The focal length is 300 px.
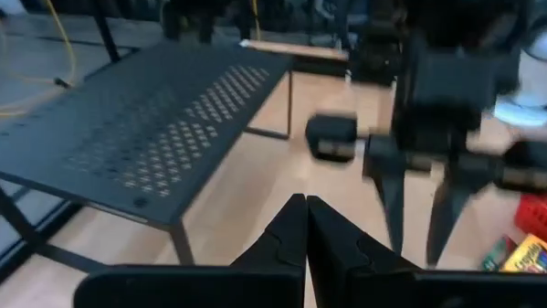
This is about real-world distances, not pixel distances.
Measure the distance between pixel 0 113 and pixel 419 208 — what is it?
2804mm

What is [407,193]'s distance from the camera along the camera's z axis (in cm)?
42.7

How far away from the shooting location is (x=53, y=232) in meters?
0.396

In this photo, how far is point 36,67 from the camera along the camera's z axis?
276.0cm

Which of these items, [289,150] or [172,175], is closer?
[172,175]

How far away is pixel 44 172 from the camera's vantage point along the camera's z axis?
262 mm

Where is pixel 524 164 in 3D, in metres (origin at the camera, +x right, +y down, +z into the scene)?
(0.170, 0.007, 0.197)

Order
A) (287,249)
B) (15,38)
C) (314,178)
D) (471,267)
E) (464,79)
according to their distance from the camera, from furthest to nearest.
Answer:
(15,38) > (314,178) > (471,267) > (464,79) > (287,249)

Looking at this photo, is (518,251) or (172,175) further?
(518,251)

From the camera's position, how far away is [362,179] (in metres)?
0.452

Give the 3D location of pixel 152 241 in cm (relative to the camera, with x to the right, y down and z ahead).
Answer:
(-15.6, 11.3, 37.9)

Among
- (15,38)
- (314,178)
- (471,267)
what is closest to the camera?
(471,267)

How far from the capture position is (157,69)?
43.1cm

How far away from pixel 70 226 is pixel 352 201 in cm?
39.2

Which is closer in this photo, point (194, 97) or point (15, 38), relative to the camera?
point (194, 97)

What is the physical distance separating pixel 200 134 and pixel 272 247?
0.810 feet

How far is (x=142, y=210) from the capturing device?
0.226m

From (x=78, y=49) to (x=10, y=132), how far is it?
3.457 m

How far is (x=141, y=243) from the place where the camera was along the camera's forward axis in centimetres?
37.8

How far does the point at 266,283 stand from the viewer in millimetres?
35

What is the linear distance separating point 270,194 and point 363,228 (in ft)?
0.452

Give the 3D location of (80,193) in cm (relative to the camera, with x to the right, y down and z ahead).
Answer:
(-15.9, 3.3, 24.3)

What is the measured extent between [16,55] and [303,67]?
364.5 cm
